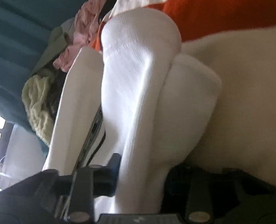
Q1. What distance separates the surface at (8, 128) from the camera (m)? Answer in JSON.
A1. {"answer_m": 1.47}

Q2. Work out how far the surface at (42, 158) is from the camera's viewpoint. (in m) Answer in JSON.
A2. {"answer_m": 1.46}

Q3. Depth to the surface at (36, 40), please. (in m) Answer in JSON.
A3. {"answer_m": 1.35}

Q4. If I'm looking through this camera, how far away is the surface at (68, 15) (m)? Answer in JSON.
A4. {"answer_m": 1.43}

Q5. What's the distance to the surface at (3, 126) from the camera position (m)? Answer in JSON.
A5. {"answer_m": 1.47}

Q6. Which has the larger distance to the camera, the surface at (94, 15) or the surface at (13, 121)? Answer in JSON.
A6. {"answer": "surface at (13, 121)"}

